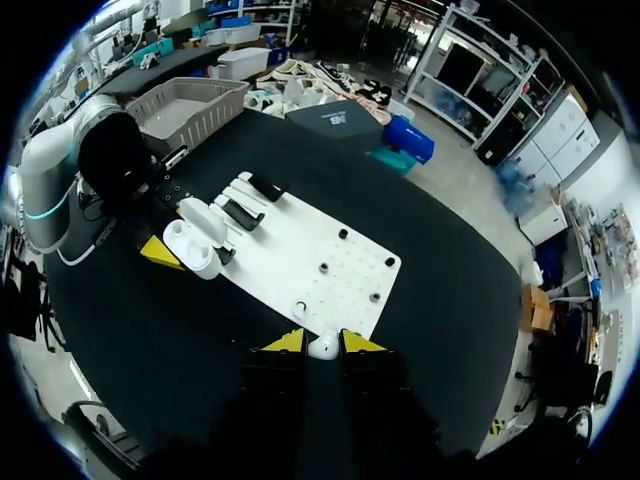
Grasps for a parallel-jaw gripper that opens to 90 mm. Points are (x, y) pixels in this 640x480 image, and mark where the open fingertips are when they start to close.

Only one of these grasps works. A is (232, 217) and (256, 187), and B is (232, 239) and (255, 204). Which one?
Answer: B

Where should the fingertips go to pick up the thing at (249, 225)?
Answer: [[235, 232], [252, 210]]

